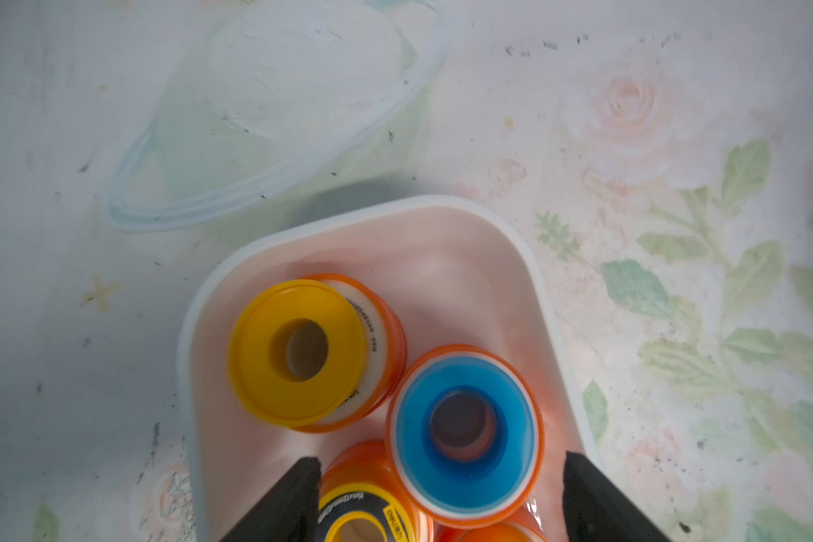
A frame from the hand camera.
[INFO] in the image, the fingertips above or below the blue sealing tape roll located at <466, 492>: above
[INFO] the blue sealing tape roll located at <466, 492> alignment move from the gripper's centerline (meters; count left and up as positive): (-0.012, -0.053)
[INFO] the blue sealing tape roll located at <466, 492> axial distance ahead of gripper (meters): 0.022
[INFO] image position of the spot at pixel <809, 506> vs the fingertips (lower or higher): lower
